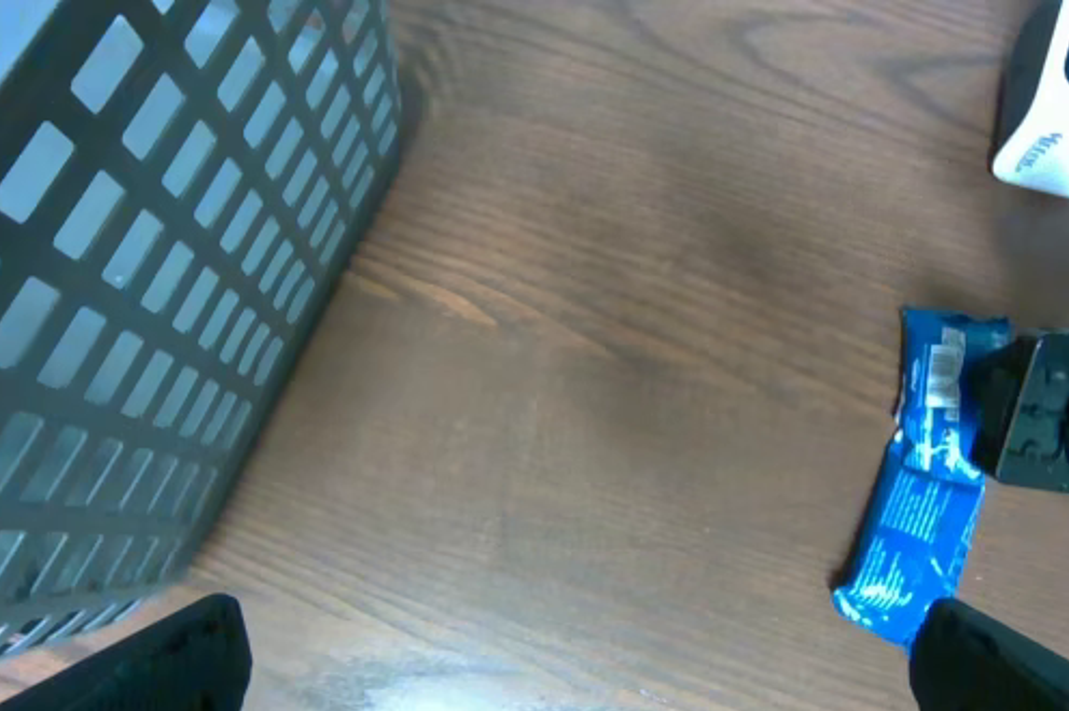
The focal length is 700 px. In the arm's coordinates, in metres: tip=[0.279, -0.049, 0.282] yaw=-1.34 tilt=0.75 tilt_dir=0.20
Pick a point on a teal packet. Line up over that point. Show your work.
Teal packet: pixel (927, 492)
Spot straight below the gripper: (554, 608)
Gap right in the image ≈ 0.199 m
Gap up in the image ≈ 0.062 m
Image right, in the arm's axes = (cos(yaw), sin(yaw)) = (cos(-1.34), sin(-1.34)) = (0.229, -0.973)
Image up, in the arm's axes = (-sin(yaw), cos(yaw)) = (0.973, 0.229)
Move = gap right × image right + gap up × image up = 0.199 × (0.229, -0.973) + 0.062 × (0.973, 0.229) = (0.106, -0.179) m
Goal = tip + move = (0.279, -0.049) + (0.106, -0.179) = (0.385, -0.228) m
Length of the move = √(0.106² + (-0.179)²) = 0.208 m
Lined up already (within 0.02 m)? 0.208 ≥ 0.02, so no
